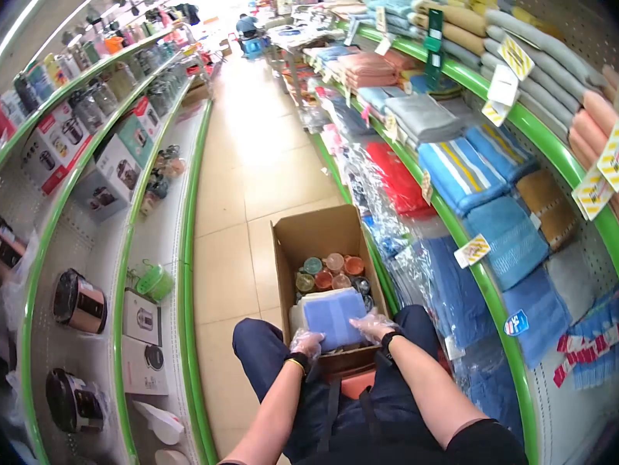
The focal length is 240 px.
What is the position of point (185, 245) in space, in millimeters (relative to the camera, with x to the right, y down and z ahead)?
(-766, 82, 1338)

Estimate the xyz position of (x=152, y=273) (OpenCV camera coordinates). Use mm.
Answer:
(-818, 216, 1043)

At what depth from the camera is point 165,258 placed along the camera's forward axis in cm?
122.2

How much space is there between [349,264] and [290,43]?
146.4 centimetres

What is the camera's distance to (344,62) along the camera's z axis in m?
0.747

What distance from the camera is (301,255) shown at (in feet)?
3.707

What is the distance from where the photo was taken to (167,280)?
1050 millimetres

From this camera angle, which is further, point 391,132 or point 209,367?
point 209,367

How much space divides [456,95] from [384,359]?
0.864 meters

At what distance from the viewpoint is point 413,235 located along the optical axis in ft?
2.547

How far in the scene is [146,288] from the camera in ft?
3.486

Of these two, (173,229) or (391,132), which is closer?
(391,132)

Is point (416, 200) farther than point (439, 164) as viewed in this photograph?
Yes

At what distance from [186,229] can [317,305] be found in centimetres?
109.3

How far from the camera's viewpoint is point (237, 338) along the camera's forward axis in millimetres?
593

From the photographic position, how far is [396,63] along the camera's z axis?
702mm

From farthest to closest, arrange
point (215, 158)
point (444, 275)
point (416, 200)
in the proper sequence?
1. point (215, 158)
2. point (416, 200)
3. point (444, 275)

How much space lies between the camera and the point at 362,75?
696 mm

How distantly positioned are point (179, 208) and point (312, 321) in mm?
1253

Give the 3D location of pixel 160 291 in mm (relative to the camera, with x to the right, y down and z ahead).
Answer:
(-769, 310, 1038)

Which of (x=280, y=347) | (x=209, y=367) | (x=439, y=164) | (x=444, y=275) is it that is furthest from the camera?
(x=209, y=367)

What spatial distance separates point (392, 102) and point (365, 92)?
0.590 feet

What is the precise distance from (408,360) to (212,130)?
9.140 feet
